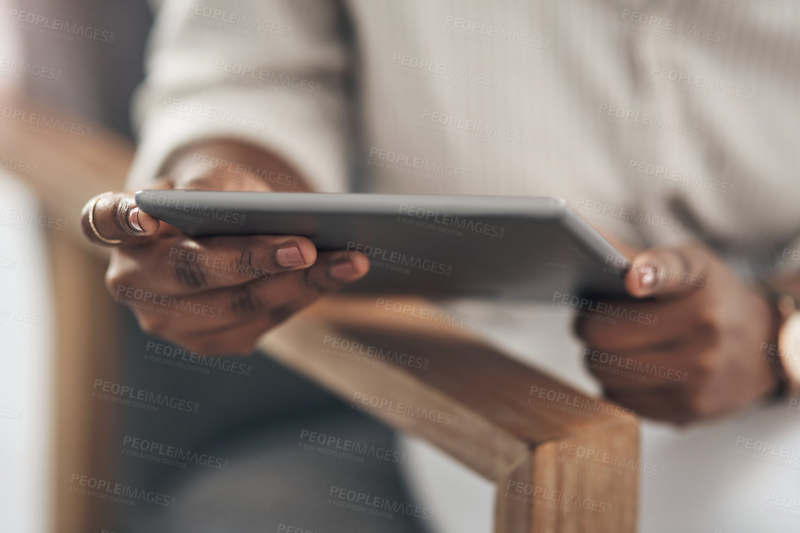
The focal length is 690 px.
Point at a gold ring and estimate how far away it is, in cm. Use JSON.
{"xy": [93, 220], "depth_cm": 33.1}
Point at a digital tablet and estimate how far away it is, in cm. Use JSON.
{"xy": [420, 238], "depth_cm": 27.3}
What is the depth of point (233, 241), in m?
0.307
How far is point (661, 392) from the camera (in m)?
0.431
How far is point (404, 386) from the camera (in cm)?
35.7
